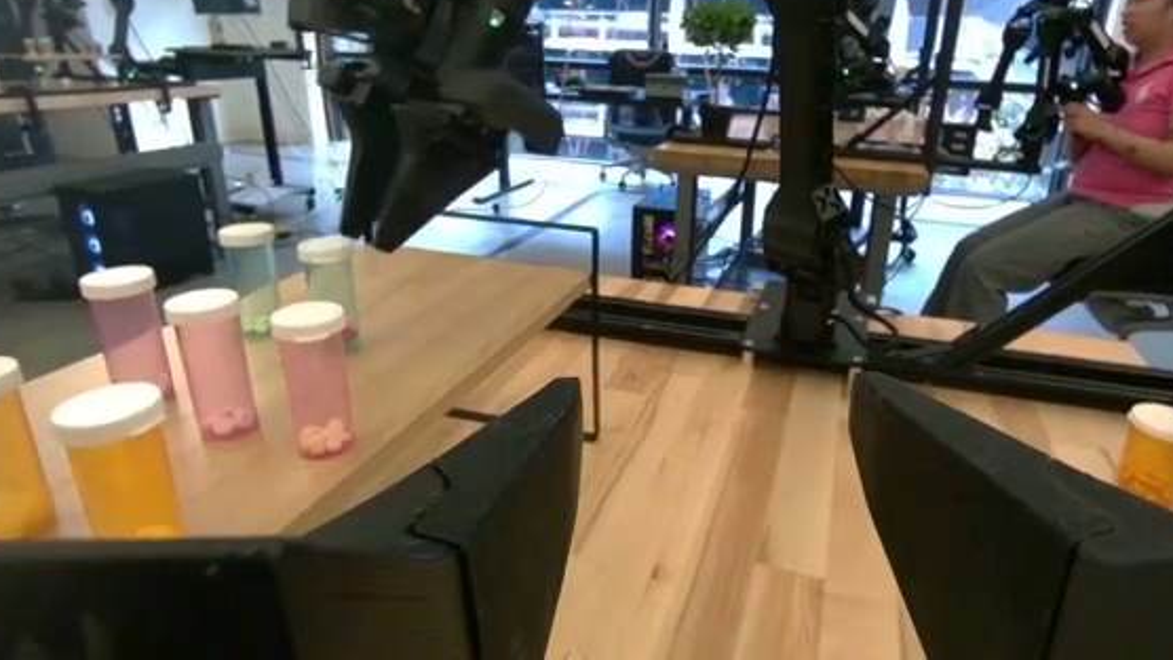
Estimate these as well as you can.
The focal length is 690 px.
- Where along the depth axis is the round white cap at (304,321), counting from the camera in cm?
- 26.6cm
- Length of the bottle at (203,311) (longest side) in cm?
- 6.6cm
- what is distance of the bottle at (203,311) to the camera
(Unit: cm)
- 27.8cm
